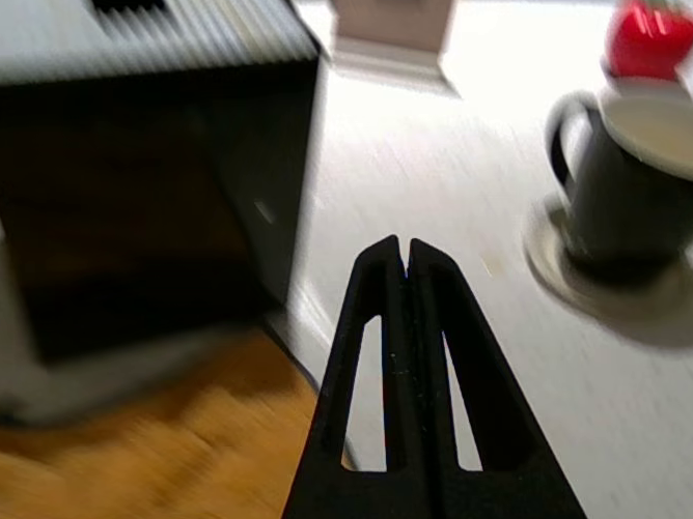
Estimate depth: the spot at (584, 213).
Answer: Maybe 405 millimetres.
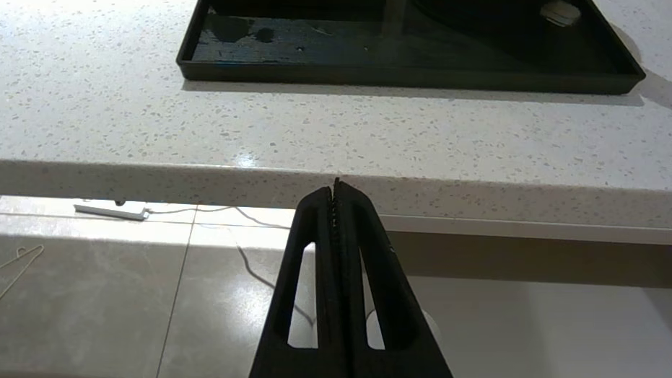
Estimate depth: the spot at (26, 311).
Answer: Maybe 1031 millimetres.
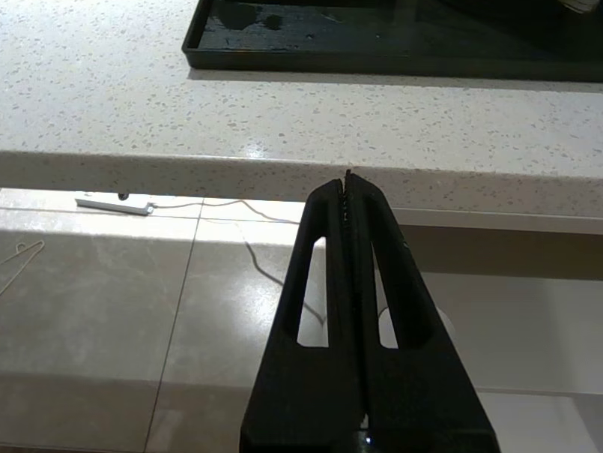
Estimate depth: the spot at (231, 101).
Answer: Maybe 304 millimetres.
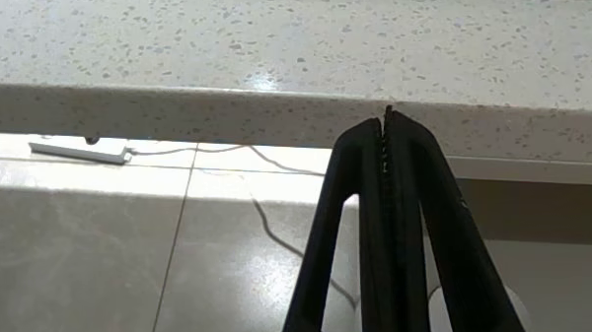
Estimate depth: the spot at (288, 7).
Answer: Maybe 313 millimetres.
